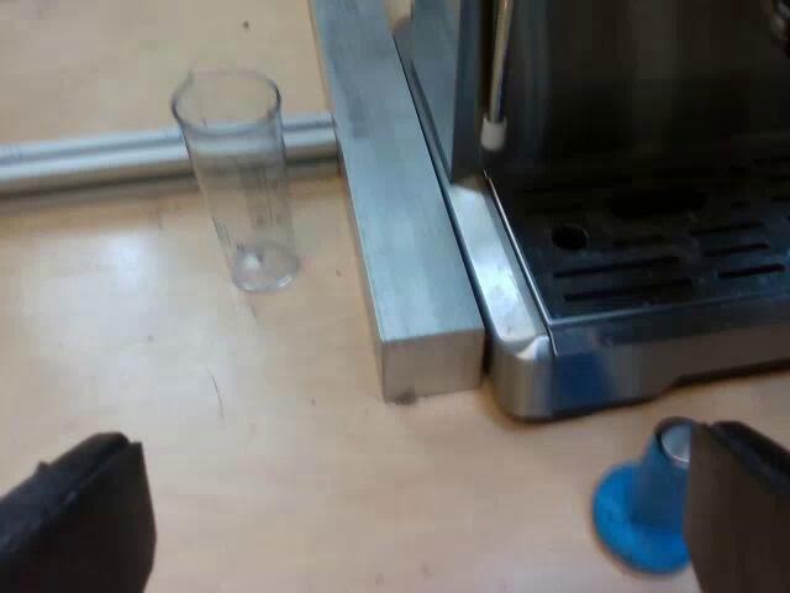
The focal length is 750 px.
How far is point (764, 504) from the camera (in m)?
0.10
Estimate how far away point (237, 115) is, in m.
0.39
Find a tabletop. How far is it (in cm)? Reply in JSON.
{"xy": [284, 470], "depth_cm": 36.6}
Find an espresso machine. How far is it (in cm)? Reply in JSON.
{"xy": [642, 247], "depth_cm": 38.1}
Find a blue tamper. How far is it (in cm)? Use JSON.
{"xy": [642, 513], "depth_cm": 32.3}
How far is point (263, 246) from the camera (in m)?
0.41
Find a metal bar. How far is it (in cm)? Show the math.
Location: (398, 247)
Opposite edges: (350, 203), (438, 187)
Apparent size = sqrt((438 - 350)^2 + (203 - 187)^2) = 89 px
True size: about 5.0 cm
Depth = focal length * true size / apparent size = 750 * 5.0 / 89 = 42.1 cm
